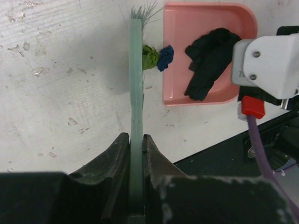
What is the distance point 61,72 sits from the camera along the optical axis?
0.849 feet

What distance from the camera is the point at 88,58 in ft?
0.865

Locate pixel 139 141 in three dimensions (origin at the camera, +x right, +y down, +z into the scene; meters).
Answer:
(-0.006, 0.016, 0.114)

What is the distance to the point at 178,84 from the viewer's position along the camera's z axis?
0.322 meters

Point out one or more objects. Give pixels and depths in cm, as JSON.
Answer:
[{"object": "dark blue scrap", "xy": [165, 57], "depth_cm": 28.8}, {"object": "pink dustpan", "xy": [180, 28], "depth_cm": 29.1}, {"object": "black scrap", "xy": [206, 65], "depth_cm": 30.8}, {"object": "green scrap", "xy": [149, 56], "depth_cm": 27.6}, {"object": "green brush", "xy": [135, 84], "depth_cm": 12.3}]

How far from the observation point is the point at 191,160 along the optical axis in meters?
0.390

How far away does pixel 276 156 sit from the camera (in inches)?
18.44

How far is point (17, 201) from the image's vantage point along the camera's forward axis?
30mm

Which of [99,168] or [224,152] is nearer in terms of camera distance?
[99,168]

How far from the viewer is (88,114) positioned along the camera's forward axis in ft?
0.955

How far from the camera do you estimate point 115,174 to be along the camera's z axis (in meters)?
0.074

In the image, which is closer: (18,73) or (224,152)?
(18,73)

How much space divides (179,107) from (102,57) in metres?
0.148

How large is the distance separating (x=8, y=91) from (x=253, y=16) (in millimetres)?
345

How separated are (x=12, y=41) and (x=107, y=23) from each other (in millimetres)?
113

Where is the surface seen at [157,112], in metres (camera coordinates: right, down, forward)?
(0.012, 0.000, 0.327)

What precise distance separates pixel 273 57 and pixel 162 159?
0.143 metres

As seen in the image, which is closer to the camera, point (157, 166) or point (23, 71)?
point (157, 166)
